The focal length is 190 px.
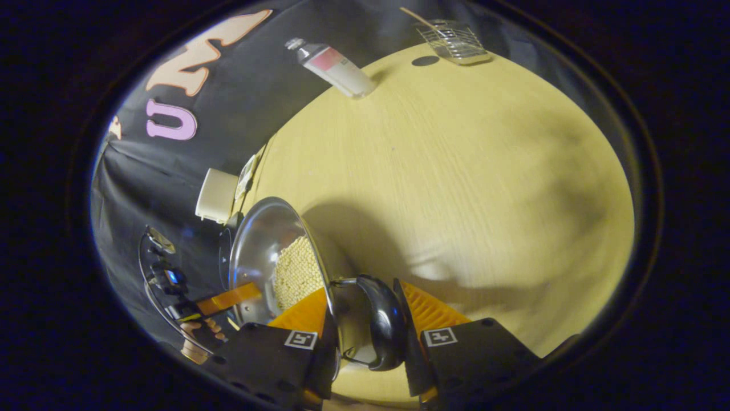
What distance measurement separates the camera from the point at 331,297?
10.3 cm

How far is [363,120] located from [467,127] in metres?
0.161

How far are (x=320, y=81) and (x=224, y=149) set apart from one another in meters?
0.480

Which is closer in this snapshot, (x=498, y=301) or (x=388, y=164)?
(x=498, y=301)

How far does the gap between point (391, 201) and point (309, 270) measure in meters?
0.142

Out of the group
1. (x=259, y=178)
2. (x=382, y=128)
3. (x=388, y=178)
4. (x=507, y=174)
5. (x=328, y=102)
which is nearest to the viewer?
(x=507, y=174)

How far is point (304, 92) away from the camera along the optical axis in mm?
392

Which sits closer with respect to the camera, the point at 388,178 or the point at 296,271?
the point at 388,178

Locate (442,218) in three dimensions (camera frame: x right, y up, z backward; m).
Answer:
(0.066, -0.008, -0.148)

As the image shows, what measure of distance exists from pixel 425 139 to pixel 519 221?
13.3cm

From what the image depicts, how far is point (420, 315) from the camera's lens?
8.6 centimetres

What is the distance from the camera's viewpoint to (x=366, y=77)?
0.796ft

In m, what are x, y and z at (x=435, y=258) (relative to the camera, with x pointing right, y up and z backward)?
(0.059, -0.046, -0.142)

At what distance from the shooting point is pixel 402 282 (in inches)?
5.14

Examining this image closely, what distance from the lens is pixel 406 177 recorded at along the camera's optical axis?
18.2 cm

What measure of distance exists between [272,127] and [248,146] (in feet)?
0.500

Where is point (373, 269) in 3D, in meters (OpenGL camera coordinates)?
(0.008, -0.068, -0.176)

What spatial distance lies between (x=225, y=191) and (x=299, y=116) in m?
0.506

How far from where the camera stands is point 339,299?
0.361ft

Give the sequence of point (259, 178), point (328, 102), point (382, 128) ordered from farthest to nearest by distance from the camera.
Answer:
point (259, 178) → point (328, 102) → point (382, 128)

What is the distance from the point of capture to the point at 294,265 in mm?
238

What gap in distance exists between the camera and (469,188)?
0.139 metres

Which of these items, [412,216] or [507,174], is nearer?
[507,174]
